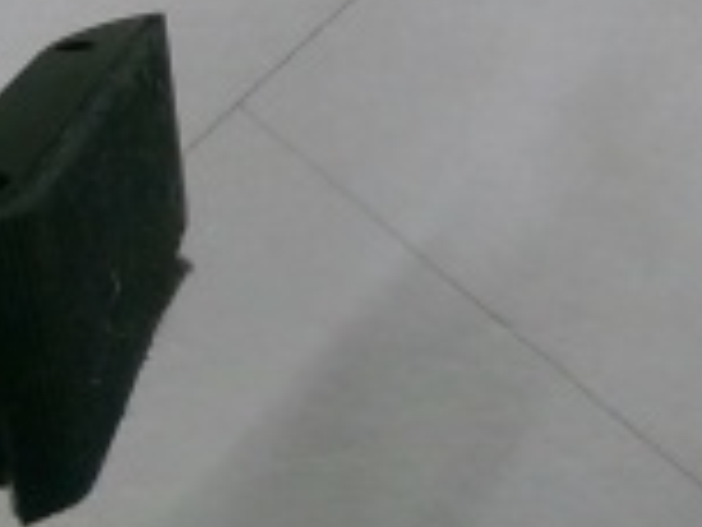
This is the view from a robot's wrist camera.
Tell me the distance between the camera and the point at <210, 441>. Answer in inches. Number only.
5.5
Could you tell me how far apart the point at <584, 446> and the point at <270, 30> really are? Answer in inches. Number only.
3.2
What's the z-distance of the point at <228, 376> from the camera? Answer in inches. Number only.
5.6
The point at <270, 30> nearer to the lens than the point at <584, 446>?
No
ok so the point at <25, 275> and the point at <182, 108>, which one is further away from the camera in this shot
point at <182, 108>
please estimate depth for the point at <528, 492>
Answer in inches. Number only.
5.1
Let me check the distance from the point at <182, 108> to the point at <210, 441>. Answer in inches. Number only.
2.1
